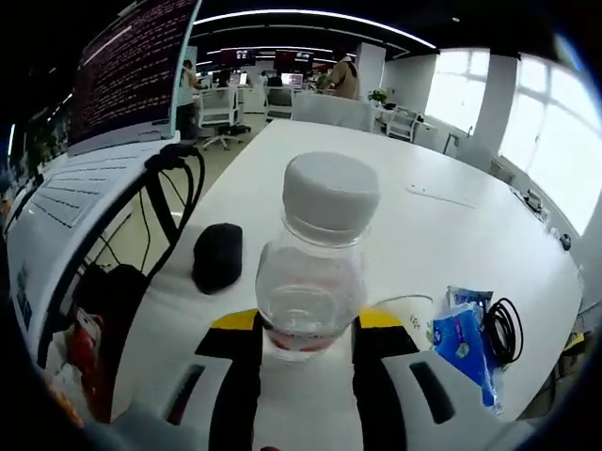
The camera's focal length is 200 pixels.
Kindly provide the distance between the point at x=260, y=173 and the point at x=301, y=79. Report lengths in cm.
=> 326.3
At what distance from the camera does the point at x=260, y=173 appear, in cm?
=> 42.4
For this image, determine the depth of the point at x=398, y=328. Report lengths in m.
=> 0.077
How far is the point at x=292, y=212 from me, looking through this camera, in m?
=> 0.060
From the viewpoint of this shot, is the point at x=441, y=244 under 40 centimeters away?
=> Yep.
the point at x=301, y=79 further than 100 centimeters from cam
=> Yep.
